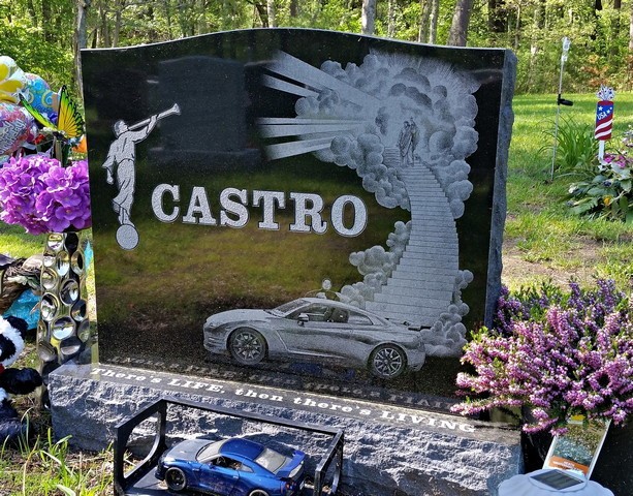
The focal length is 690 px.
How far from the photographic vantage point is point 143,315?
3.39 metres

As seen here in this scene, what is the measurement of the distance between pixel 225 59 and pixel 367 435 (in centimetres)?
171

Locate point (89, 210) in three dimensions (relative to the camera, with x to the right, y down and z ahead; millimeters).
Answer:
(-1132, -188, 3424)

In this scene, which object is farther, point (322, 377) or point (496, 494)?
point (322, 377)

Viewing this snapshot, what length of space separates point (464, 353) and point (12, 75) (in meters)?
6.37

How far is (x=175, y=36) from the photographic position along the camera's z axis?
33594 mm

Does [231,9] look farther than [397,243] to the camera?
Yes

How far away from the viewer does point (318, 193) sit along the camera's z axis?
117 inches

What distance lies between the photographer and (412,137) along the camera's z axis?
279cm

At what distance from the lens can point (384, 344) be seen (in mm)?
2980

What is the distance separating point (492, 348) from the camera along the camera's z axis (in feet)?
8.90

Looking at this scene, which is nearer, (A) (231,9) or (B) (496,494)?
(B) (496,494)

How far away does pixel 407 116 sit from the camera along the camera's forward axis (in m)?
2.79

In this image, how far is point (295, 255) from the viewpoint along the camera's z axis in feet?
10.0

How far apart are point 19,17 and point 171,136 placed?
25138mm

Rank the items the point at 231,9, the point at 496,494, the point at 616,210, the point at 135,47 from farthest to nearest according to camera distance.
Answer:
the point at 231,9, the point at 616,210, the point at 135,47, the point at 496,494

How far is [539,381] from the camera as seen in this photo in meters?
2.57

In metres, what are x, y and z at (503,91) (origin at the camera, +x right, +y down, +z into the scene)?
(0.72, -0.61, 2.66)

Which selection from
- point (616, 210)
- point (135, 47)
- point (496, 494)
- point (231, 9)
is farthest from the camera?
point (231, 9)

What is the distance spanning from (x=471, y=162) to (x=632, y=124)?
11054 millimetres

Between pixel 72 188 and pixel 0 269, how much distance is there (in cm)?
150

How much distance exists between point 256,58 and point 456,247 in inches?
46.3

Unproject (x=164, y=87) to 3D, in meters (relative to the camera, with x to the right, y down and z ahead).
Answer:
(-0.69, -0.73, 3.12)
